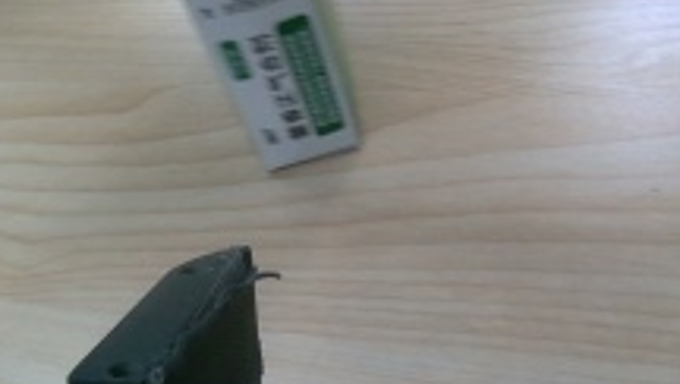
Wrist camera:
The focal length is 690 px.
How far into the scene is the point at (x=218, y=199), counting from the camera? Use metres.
0.194 m
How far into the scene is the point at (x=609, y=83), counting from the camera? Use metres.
0.192 m
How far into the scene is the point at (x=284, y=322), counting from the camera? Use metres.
0.161 m
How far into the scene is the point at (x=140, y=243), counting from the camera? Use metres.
0.189 m
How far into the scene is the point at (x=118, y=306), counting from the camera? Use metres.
0.176 m
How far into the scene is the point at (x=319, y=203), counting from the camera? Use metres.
0.185 m
